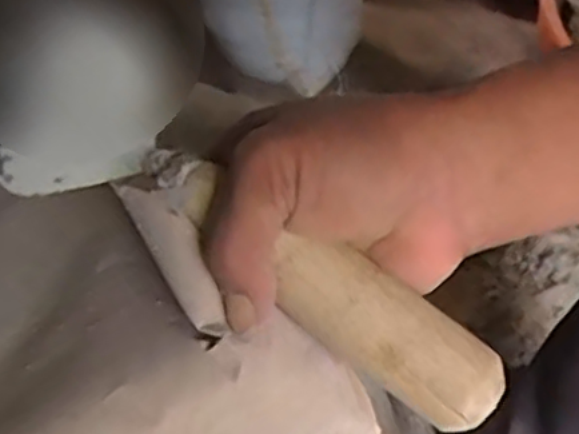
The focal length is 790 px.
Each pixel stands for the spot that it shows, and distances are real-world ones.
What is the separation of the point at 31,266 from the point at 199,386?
0.499 ft

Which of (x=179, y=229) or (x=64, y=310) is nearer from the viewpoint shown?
(x=179, y=229)

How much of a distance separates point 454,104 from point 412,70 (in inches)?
44.45

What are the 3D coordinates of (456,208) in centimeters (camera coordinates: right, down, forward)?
(5.7, -0.3, 27.2)

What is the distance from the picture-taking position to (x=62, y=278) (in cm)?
35.9

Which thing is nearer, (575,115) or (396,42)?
(575,115)

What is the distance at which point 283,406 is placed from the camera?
0.280 m

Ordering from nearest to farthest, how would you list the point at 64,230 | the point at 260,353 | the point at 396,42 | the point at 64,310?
the point at 260,353, the point at 64,310, the point at 64,230, the point at 396,42

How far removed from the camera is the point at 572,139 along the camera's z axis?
279 mm

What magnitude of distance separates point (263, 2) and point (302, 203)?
890mm

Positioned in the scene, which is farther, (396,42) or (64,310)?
(396,42)

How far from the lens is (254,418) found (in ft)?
0.904

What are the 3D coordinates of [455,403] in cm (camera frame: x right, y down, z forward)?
(5.4, 6.1, 26.3)

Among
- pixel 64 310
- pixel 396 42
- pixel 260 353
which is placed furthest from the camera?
pixel 396 42

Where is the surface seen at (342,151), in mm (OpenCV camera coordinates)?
(17, -21, 254)

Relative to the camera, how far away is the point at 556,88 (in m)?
0.278

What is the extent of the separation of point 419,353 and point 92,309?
0.443 feet

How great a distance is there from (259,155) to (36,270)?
169mm

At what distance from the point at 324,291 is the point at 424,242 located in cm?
3.8

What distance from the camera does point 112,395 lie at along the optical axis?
0.267 m

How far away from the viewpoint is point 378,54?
1343mm

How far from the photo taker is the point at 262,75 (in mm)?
1156

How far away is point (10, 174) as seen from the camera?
0.313m
